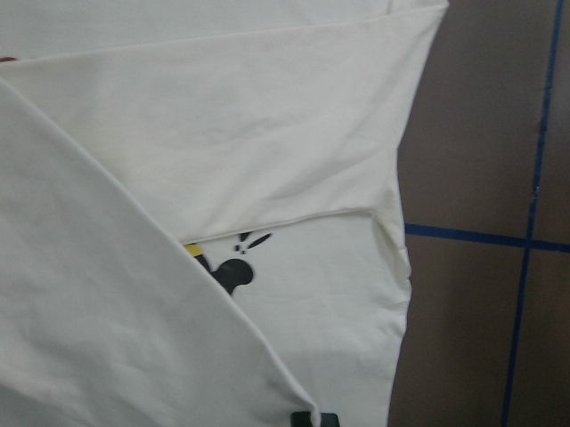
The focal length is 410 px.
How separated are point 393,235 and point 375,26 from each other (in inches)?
7.37

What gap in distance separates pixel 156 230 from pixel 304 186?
0.155m

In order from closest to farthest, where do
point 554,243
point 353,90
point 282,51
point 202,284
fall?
point 202,284
point 282,51
point 353,90
point 554,243

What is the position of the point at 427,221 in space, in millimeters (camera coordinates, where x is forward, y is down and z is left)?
(400, 5, -137)

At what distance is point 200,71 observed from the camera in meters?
0.303

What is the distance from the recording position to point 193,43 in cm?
30.1

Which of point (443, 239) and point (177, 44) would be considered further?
point (443, 239)

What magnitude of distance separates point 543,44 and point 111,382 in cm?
53.2

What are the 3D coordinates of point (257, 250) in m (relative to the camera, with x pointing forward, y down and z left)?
(0.326, 0.027, 0.022)

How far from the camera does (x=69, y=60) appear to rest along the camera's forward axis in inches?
10.57

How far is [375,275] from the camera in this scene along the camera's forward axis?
0.375 meters

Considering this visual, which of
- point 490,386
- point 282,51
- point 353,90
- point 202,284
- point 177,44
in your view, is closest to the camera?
point 202,284

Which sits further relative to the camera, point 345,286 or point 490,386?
point 490,386

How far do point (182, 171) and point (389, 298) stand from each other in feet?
0.717

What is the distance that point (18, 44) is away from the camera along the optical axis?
0.840 ft

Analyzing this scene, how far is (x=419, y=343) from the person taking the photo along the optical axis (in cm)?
40.0

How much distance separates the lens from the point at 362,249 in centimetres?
36.8

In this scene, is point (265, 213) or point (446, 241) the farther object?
point (446, 241)

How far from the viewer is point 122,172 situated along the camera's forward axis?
282 mm

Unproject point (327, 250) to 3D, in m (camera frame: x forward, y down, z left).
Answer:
(0.352, 0.029, -0.036)

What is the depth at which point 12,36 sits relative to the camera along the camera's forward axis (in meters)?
0.255

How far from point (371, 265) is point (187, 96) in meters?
0.211

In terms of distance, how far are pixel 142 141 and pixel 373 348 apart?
263mm
